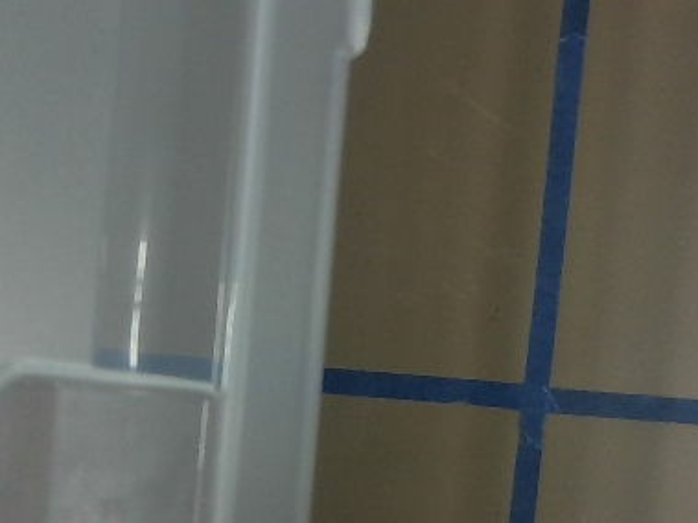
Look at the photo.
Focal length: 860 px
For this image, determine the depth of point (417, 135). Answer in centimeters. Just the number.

31.8

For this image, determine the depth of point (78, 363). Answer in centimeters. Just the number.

31.9

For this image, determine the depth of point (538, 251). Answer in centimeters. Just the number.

32.1

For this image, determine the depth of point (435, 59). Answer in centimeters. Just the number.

31.7

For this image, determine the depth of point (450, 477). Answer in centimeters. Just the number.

32.5

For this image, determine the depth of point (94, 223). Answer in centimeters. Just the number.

31.8

